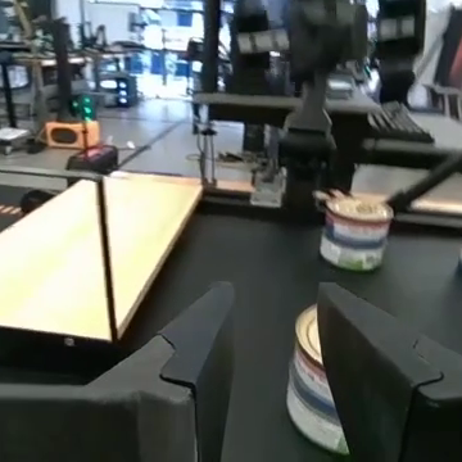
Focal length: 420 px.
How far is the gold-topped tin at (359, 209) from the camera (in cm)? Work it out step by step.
Physical span ≈ 8.5 cm
Opposite edges: (327, 204), (393, 216)
Span in the image = √((393 − 327)² + (216 − 204)²) = 67 px
Depth = focal length × physical span ÷ span in the image = 420 × 8.5 ÷ 67 = 53.3 cm
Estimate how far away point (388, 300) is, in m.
0.484
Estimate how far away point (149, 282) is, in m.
0.416
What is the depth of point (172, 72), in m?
4.861
